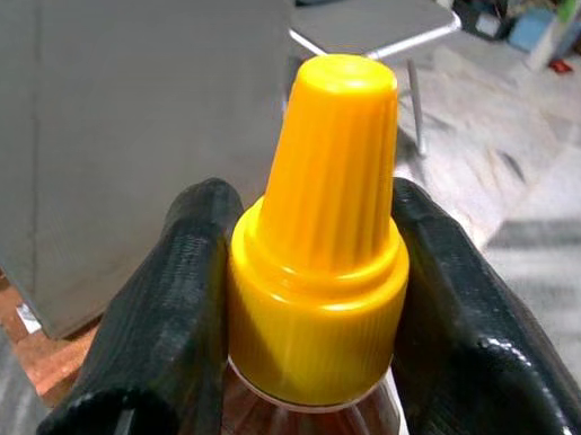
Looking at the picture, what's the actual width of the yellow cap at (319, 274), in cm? 2.6 cm
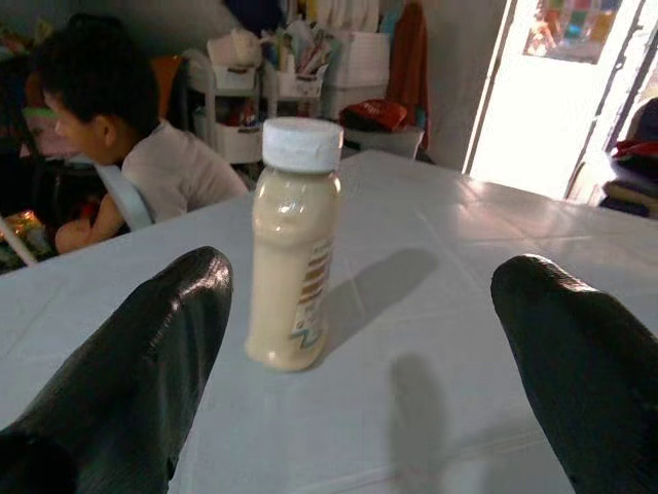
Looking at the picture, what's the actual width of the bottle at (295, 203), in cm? 3.9 cm
